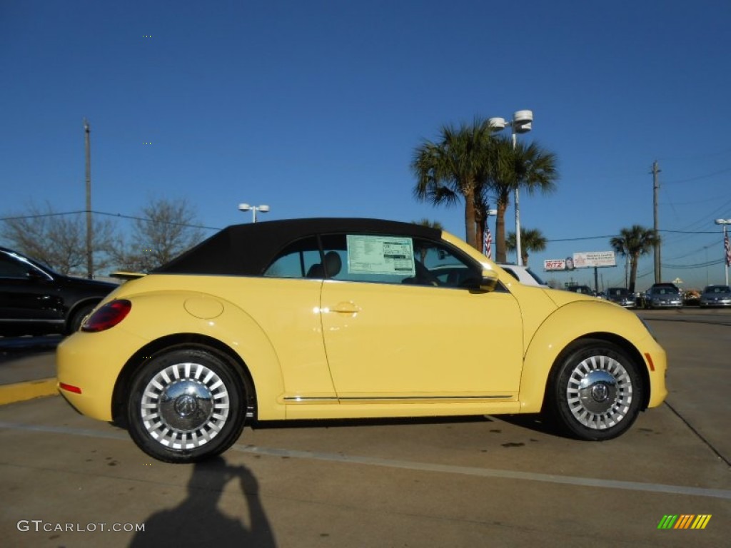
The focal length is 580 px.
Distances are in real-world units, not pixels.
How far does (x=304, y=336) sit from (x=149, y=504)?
1.34m

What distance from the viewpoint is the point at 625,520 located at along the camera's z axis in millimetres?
2996

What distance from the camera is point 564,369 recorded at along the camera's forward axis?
13.7 feet

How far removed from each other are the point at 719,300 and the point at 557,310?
34673 millimetres

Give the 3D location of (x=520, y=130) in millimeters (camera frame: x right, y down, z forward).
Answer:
(4534, -4199, 17000)

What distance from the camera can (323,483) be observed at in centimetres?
349

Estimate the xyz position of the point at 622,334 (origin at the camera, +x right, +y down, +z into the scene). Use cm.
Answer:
(188, 44, 425)

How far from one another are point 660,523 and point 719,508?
1.43 feet

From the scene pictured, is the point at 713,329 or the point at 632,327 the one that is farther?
the point at 713,329

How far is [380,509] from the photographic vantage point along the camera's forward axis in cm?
312

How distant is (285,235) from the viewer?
4.21 meters

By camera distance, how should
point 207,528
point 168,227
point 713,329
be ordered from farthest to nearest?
1. point 168,227
2. point 713,329
3. point 207,528

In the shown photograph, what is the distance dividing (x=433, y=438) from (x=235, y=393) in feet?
5.22

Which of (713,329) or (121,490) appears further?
(713,329)

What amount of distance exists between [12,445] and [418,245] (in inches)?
130

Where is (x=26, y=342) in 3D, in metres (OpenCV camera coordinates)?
(-6.35, 1.28, 10.87)

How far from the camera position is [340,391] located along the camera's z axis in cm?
389

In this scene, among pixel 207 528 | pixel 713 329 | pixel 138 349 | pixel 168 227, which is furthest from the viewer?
pixel 168 227

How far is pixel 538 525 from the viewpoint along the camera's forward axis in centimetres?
294

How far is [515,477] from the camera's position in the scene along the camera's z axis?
360 centimetres

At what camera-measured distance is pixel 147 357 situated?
3764mm

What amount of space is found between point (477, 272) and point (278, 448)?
1.93 m

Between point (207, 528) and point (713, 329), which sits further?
point (713, 329)
